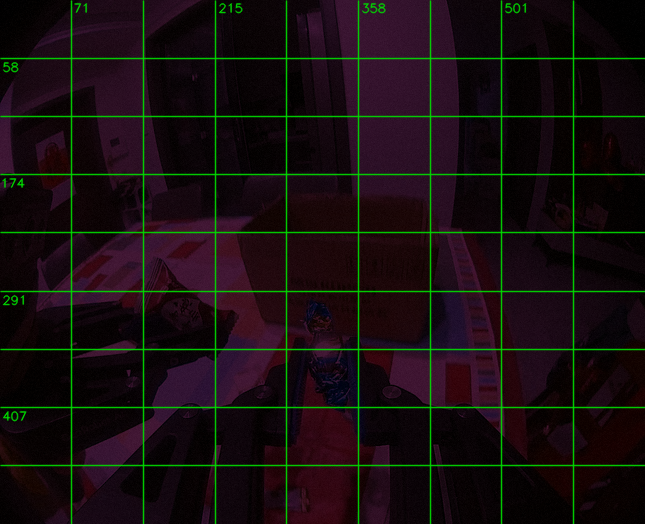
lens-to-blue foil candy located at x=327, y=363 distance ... 107 millimeters
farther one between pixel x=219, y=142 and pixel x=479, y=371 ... pixel x=219, y=142
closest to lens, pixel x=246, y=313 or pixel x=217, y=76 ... pixel x=246, y=313
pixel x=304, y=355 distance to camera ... 103 millimeters
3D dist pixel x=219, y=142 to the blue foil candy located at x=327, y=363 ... 1875 millimeters
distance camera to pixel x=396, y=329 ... 300 millimeters
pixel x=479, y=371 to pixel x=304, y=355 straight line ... 272 millimeters
